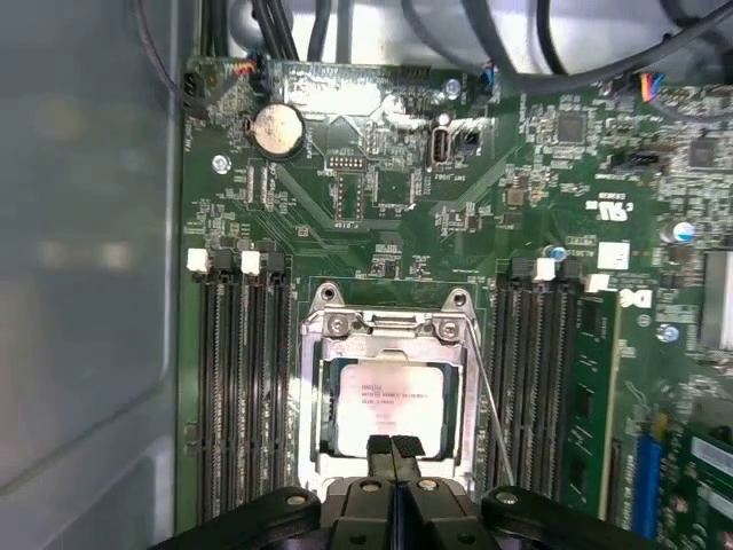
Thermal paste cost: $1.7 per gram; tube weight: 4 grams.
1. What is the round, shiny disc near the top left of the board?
It is a coin cell battery.
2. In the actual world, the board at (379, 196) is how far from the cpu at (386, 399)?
0.086 m
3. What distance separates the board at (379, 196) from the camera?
0.193 m
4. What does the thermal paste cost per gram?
The thermal paste costs $1.7 per gram.
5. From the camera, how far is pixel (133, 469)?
0.167 m
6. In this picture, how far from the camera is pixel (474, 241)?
0.195 m
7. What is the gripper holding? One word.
Nothing
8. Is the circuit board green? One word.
Yes
